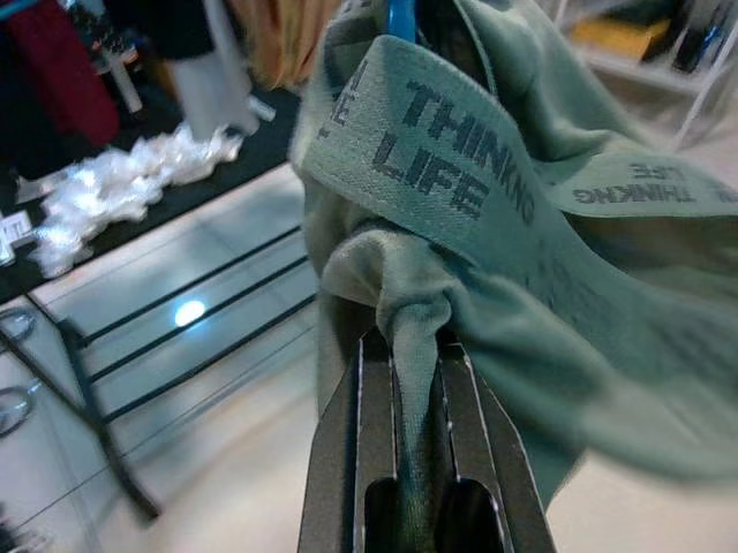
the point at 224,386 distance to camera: 0.944 m
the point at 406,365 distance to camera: 0.080 m
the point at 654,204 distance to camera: 0.155 m
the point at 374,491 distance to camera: 0.065 m
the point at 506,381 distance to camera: 0.103 m
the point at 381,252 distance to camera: 0.091 m
